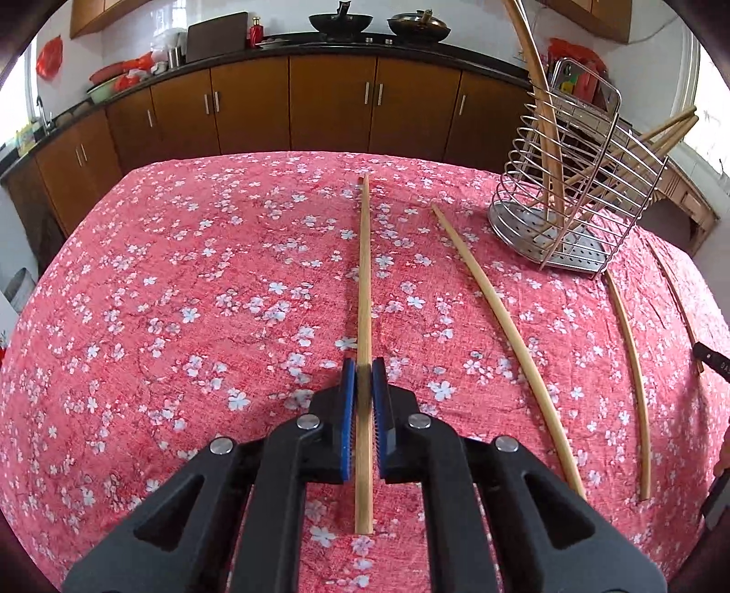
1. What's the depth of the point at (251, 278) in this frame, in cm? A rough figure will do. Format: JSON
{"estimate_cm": 16}
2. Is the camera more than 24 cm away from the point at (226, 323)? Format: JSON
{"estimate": false}
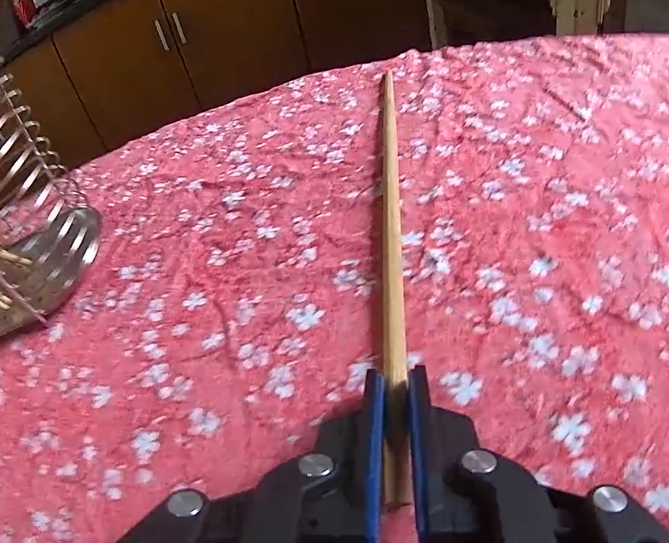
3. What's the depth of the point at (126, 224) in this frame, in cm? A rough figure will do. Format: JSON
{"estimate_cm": 23}
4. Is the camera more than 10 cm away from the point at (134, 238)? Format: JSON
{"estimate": true}
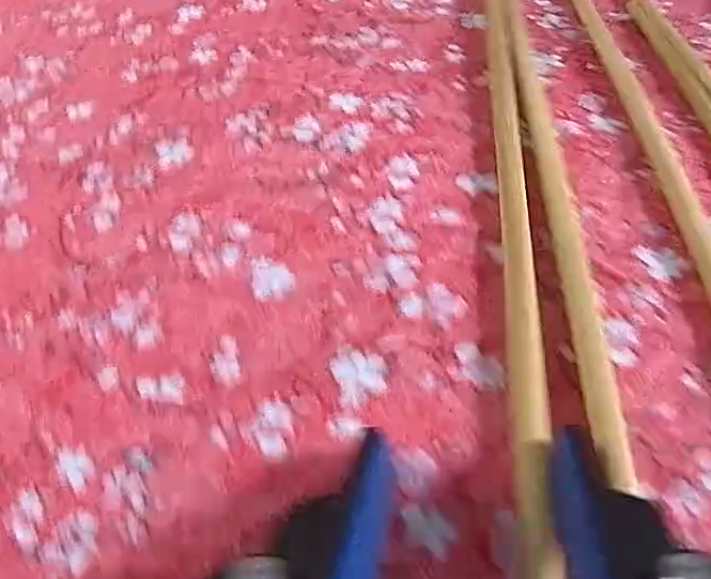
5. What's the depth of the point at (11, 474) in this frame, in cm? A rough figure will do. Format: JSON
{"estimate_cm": 13}
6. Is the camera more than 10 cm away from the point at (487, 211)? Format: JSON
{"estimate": true}
